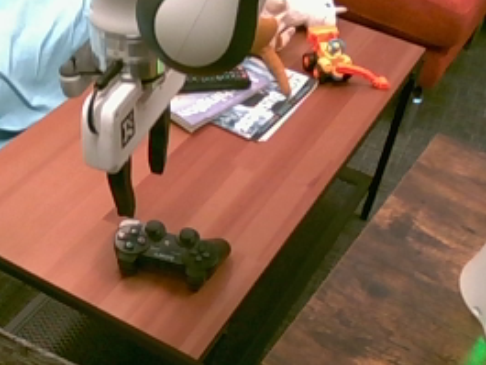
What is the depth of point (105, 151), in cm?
70.6
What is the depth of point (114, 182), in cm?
79.0
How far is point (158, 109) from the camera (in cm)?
78.8
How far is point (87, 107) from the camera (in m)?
0.690
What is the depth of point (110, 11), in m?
0.669
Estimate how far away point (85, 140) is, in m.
0.707
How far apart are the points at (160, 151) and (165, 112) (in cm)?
5.1
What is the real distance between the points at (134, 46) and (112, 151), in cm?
10.1
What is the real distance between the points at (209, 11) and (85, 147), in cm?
21.3
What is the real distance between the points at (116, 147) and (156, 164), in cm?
17.6
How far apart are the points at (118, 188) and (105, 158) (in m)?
0.087
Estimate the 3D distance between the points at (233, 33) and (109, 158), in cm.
19.9
